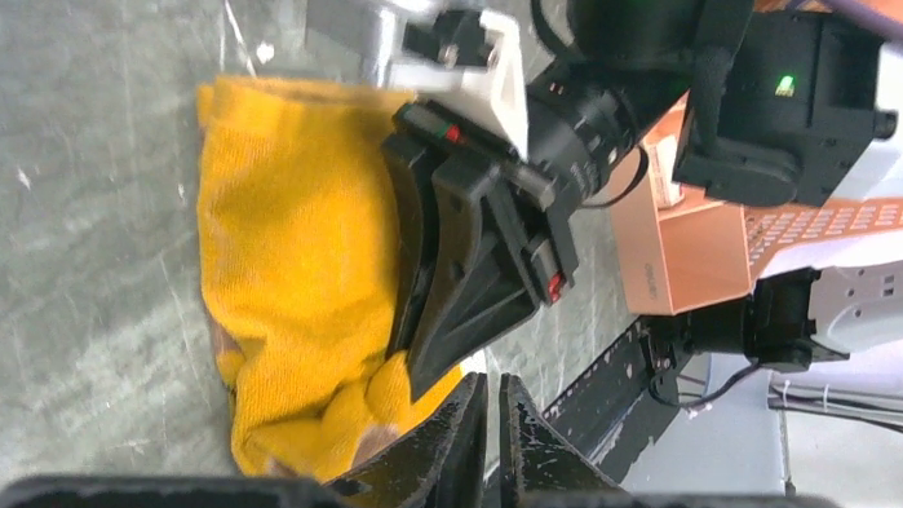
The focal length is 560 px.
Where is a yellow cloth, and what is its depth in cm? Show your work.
Position in the image: (297, 220)
Edge pixels: (203, 292), (395, 256)
Apparent size = sqrt((395 - 203)**2 + (292 - 256)**2) = 195 px
Actual size ~ 8.2 cm
Depth = focal length * actual size / apparent size = 560 * 8.2 / 195 = 23.5 cm
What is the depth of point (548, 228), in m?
0.233
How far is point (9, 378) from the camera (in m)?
0.179
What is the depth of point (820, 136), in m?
0.233
